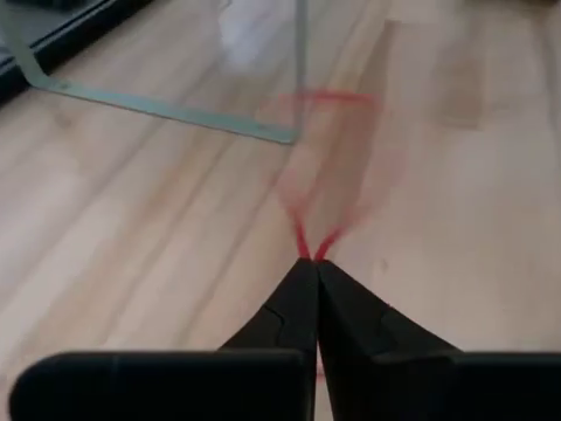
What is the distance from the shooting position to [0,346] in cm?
17.0

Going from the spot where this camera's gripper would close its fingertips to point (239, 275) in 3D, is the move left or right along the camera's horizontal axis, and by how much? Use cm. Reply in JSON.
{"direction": "left", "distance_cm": 3.1}

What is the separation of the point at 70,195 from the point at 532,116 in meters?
0.309

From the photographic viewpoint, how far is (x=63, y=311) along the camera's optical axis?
0.591 ft

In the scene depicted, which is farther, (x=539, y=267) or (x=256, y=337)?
(x=539, y=267)

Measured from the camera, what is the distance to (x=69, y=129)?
270 mm

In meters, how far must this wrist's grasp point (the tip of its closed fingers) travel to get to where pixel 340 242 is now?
0.093

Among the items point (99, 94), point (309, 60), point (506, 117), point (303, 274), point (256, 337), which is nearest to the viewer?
point (256, 337)

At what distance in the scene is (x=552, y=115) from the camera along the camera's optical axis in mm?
261

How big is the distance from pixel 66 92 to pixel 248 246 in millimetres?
212

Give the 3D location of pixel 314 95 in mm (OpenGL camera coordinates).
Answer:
(26, 87, -286)

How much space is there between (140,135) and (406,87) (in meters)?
0.199

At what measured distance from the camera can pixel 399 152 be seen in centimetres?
24.2

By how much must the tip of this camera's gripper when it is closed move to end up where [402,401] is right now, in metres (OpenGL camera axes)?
(0.005, -0.003, 0.063)

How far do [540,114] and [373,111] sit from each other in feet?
0.380

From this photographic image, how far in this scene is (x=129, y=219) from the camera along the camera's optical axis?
0.705 ft

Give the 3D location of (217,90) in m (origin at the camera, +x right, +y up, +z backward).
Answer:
(-0.049, 0.093, -0.294)

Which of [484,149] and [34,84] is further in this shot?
[34,84]

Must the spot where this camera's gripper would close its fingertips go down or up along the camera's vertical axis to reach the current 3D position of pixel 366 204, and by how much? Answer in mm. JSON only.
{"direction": "up", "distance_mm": 24}

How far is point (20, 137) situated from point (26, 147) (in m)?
0.015

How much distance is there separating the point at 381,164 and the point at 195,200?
0.380ft

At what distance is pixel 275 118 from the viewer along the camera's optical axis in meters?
0.269

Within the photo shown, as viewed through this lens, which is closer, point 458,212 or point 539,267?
point 539,267

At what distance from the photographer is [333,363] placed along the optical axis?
0.261ft

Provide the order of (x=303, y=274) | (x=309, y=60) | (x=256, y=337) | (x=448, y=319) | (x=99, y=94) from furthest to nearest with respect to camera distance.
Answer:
(x=309, y=60), (x=99, y=94), (x=448, y=319), (x=303, y=274), (x=256, y=337)

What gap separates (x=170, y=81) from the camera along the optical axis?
0.305 meters

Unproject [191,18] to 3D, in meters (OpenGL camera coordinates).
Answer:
(-0.089, 0.192, -0.378)
